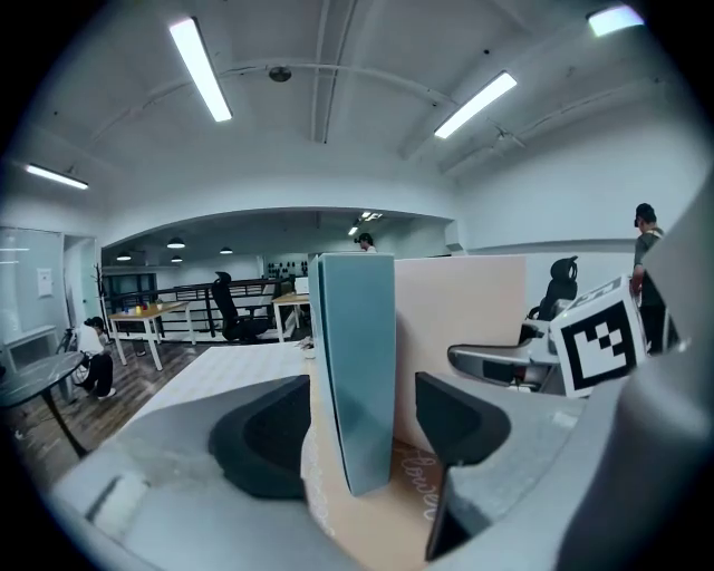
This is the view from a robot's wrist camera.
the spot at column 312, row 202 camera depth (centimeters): 239
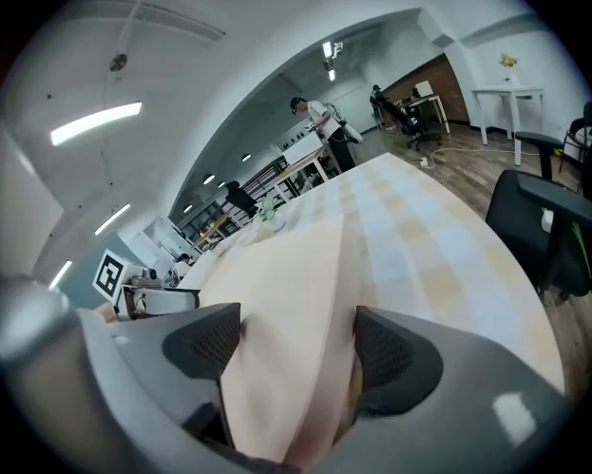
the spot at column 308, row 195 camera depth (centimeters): 45
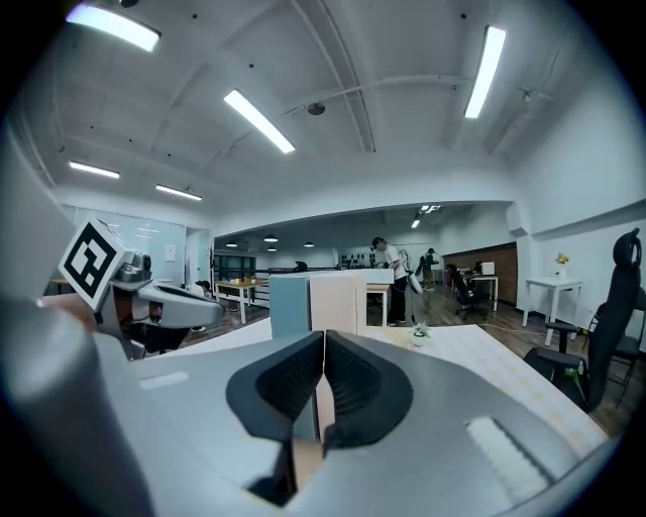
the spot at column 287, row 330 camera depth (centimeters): 21
